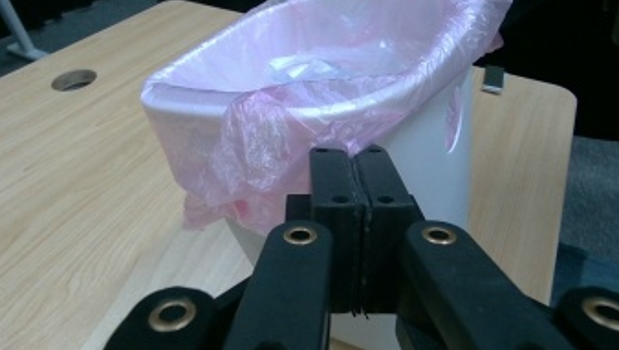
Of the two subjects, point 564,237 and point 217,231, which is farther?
point 564,237

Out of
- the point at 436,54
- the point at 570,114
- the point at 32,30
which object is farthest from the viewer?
the point at 32,30

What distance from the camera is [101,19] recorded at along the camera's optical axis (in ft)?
7.420

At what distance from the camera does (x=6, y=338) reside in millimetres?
243

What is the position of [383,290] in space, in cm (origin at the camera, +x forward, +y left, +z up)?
(8.8, -1.6, -2.5)

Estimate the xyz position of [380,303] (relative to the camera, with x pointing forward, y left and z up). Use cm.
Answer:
(8.9, -1.6, -2.9)

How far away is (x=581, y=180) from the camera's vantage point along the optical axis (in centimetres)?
123.2

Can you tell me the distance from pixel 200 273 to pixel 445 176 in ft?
0.589

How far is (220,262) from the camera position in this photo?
279mm

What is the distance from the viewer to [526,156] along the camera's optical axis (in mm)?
354

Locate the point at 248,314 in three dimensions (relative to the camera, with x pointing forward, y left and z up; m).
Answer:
(0.056, 0.009, -0.019)

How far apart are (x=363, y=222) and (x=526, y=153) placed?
1.092 feet

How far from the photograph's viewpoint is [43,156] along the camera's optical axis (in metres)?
0.365

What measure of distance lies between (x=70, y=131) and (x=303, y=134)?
1.193ft

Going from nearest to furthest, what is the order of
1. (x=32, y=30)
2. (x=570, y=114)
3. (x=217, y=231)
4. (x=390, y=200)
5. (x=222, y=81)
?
(x=390, y=200) < (x=222, y=81) < (x=217, y=231) < (x=570, y=114) < (x=32, y=30)

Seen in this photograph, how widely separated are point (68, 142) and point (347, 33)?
0.308m

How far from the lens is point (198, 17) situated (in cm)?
59.3

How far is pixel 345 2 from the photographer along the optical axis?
0.669 feet

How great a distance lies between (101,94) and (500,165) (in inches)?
16.46

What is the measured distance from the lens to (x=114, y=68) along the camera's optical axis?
0.484 m

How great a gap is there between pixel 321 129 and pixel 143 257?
0.219 meters

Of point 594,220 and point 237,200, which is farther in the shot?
point 594,220

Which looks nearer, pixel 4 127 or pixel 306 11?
pixel 306 11
